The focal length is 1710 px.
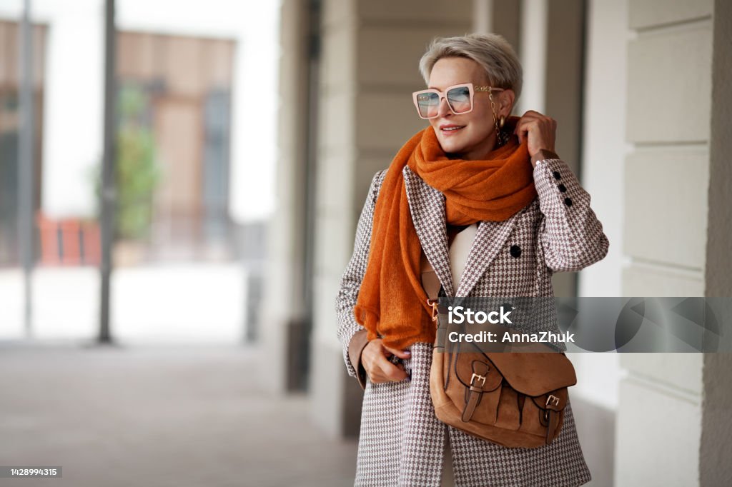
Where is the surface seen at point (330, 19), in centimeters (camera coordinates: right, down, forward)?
(-23, -143, 1090)

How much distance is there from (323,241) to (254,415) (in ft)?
4.28

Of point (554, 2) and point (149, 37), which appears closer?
point (554, 2)

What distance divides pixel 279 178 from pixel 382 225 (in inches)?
359

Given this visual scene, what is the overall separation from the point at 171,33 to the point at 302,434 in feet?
47.0

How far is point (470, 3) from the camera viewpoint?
32.6 ft

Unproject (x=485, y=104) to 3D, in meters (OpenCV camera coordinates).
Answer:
(0.26, -0.31, 3.80)

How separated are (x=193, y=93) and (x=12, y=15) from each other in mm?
9759

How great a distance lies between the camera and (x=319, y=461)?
950 centimetres

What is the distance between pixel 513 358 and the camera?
3.68m

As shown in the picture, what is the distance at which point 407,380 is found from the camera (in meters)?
4.01

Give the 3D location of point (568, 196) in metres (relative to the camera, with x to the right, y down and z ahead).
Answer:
(0.43, -0.10, 3.67)

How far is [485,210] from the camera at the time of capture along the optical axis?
12.4 feet

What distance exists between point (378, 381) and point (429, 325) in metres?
0.20

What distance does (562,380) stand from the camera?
3715 millimetres

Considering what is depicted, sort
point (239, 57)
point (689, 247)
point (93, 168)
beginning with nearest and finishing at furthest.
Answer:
point (689, 247) < point (93, 168) < point (239, 57)

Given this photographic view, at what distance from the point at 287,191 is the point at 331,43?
212 centimetres

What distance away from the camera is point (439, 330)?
3.76 m

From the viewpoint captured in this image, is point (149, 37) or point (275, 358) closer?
point (275, 358)

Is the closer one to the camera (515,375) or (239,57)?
(515,375)

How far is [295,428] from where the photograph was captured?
10.9 meters

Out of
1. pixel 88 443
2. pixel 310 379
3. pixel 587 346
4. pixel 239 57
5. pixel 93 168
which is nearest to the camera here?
pixel 587 346

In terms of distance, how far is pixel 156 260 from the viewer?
2480 centimetres
